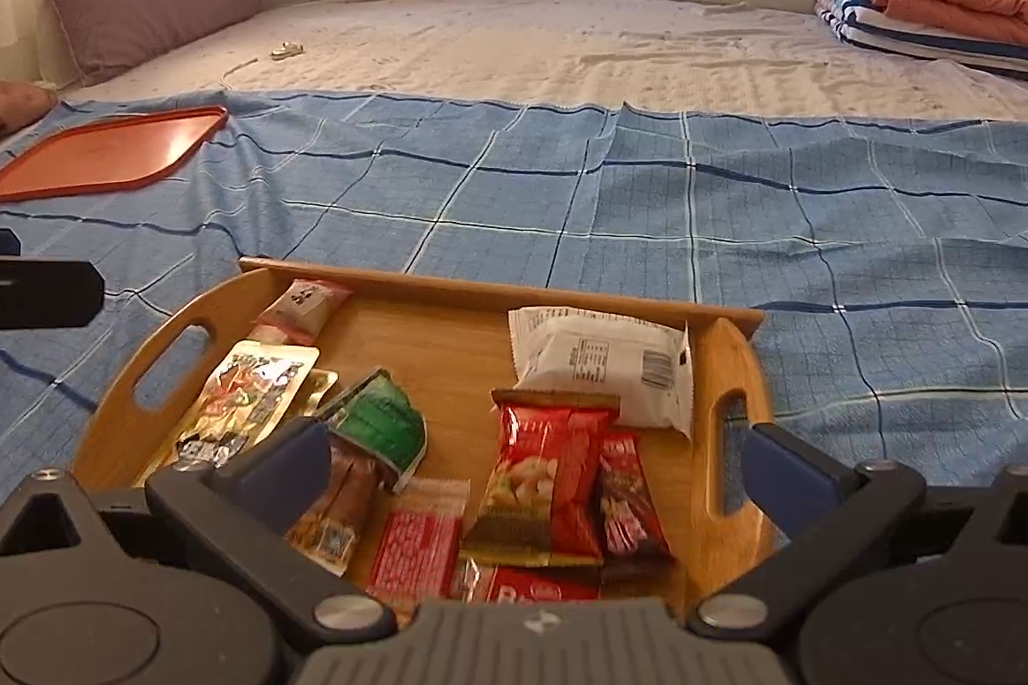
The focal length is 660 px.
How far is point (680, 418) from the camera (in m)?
0.336
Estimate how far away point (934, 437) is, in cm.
32.9
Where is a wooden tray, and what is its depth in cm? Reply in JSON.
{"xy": [441, 333], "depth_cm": 41.5}
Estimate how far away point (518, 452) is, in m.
0.285
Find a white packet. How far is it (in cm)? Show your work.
Location: (563, 349)
Edge pixels: (511, 352), (692, 382)
Apparent size = √((692 - 511)² + (382 - 352)²) = 183 px
Real size ≈ 10.2 cm
Depth = focal length × real size / apparent size = 660 × 10.2 / 183 = 36.8 cm
